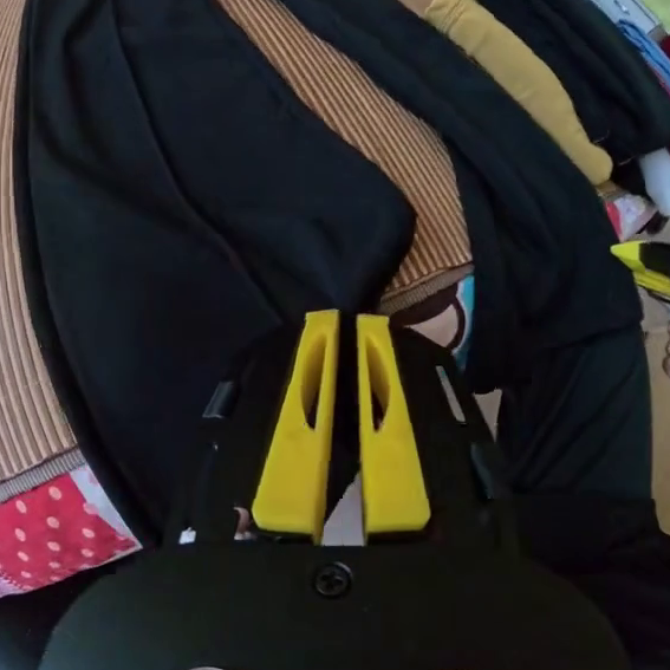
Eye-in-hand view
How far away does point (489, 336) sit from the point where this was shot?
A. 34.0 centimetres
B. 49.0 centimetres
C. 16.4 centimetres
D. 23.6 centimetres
D. 23.6 centimetres
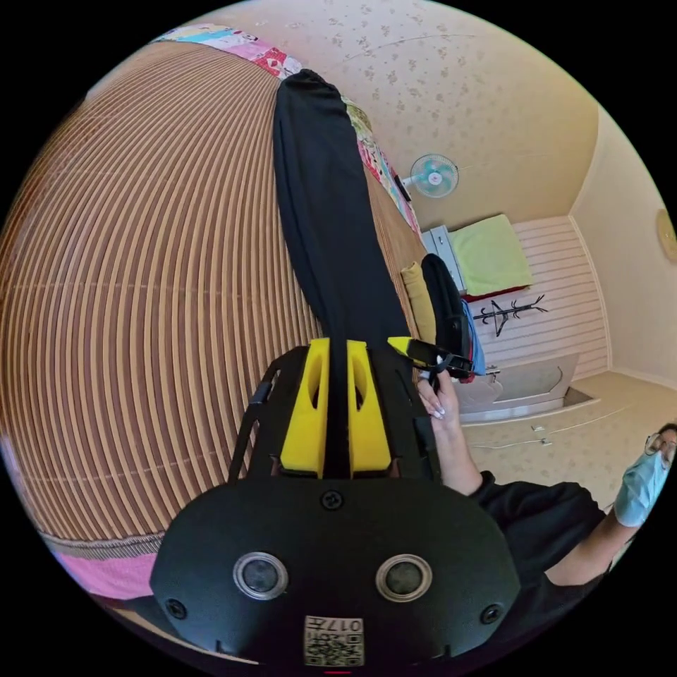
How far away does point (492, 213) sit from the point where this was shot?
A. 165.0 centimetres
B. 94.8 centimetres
A. 165.0 centimetres
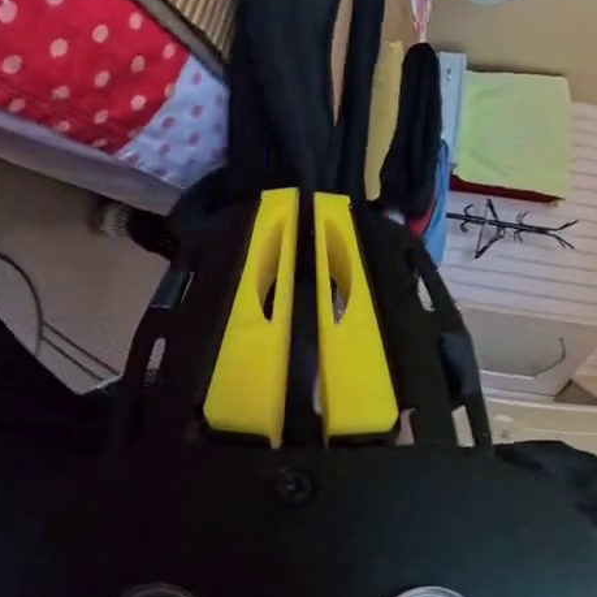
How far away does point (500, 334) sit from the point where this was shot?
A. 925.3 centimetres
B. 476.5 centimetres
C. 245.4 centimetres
C. 245.4 centimetres
